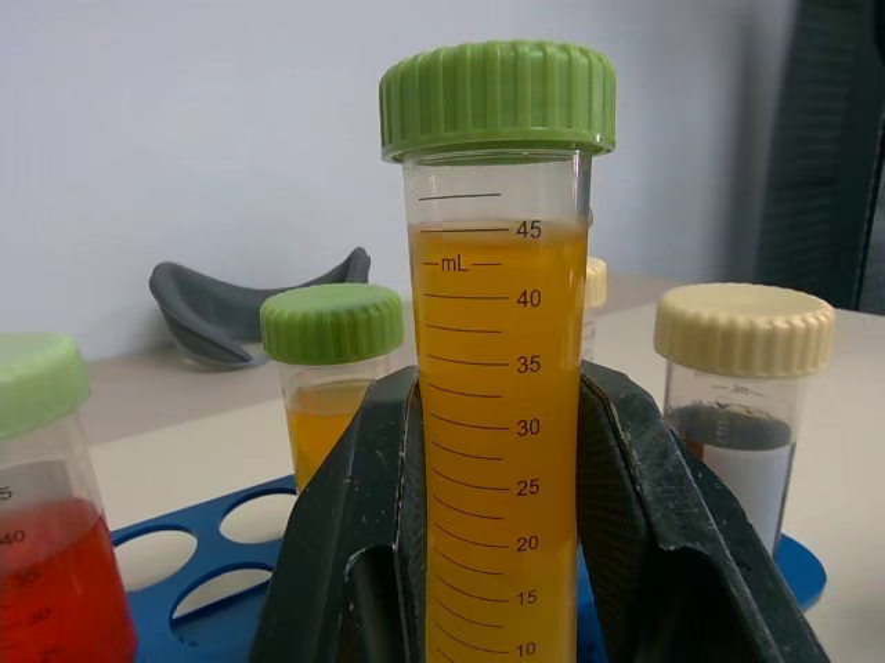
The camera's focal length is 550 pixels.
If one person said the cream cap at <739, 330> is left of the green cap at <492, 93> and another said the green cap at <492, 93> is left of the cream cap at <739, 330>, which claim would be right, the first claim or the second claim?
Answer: the second claim
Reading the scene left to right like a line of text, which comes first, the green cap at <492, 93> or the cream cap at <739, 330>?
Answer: the green cap
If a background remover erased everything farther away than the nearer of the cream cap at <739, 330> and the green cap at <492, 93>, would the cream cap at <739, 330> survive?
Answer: no
